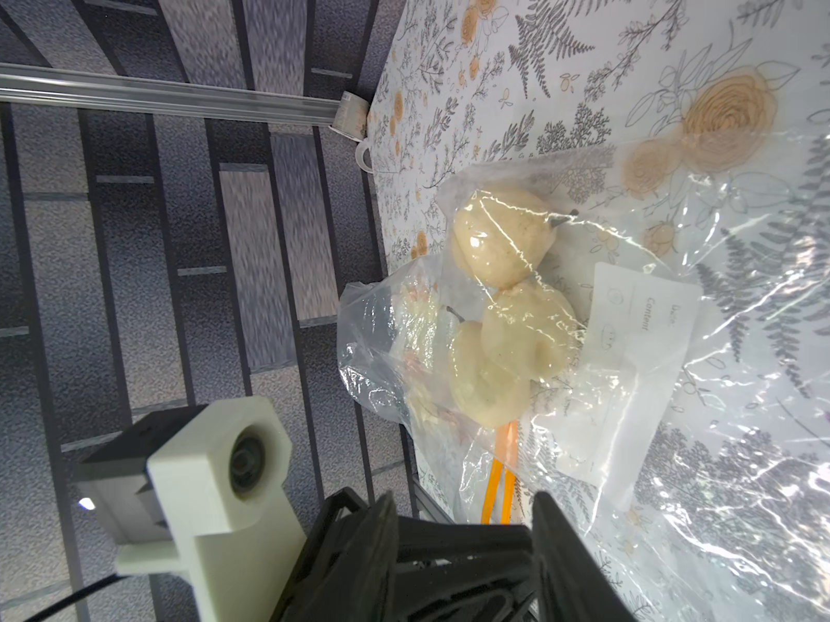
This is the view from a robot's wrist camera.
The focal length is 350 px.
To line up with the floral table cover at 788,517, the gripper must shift right.
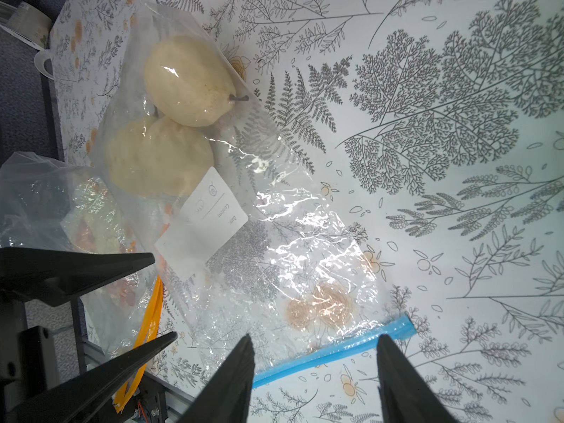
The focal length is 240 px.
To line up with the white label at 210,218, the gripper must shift left.
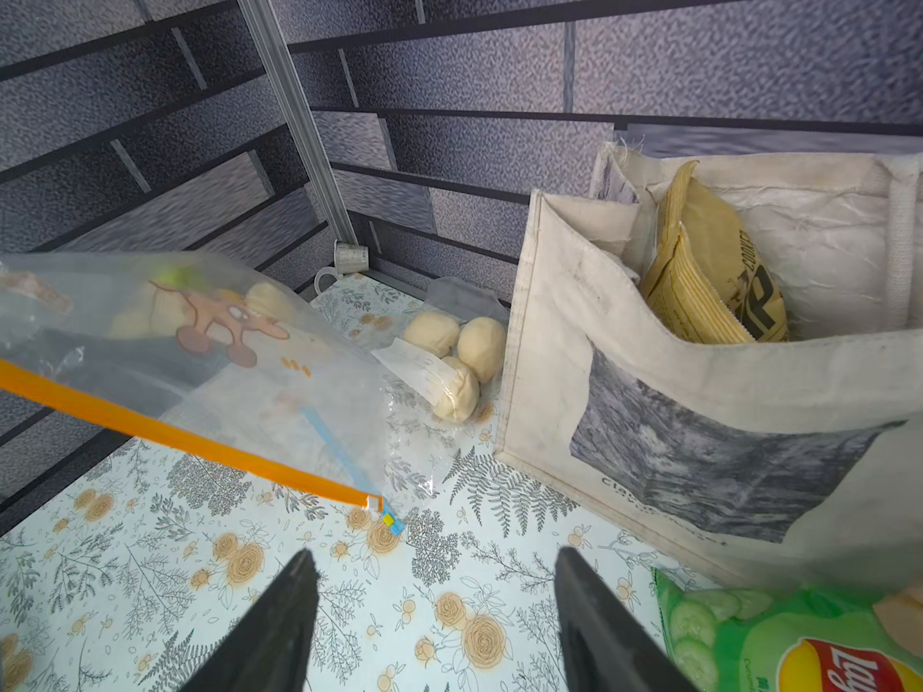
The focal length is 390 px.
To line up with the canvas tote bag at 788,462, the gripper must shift right.
